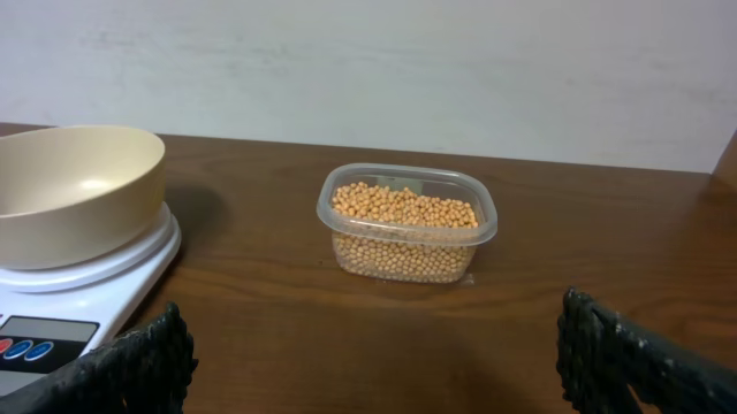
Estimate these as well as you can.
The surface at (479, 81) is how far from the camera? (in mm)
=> 553 mm.
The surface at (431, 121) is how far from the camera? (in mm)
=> 591 mm.
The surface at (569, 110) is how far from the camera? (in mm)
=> 572 mm.
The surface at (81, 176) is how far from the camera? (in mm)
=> 370 mm.
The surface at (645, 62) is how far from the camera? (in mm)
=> 530 mm.
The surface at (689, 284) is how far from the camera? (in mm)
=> 368 mm.
